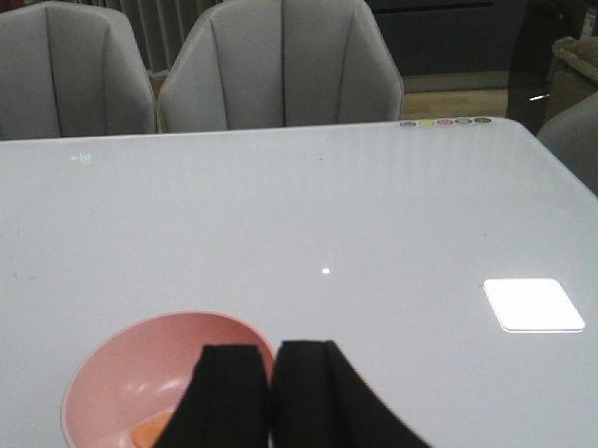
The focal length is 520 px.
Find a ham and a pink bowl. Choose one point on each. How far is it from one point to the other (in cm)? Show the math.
Ham: at (147, 432), depth ≈ 34.5 cm
Pink bowl: at (135, 395), depth ≈ 36.6 cm
Offset across the image ≈ 2.2 cm
Depth offset = 36.6 − 34.5 = 2.1 cm
Straight-line distance = √(offset across the image² + depth offset²) = √(2.2² + 2.1²) = 3.0 cm
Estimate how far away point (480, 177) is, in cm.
64.8
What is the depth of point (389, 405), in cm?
36.7
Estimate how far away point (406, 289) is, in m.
0.473
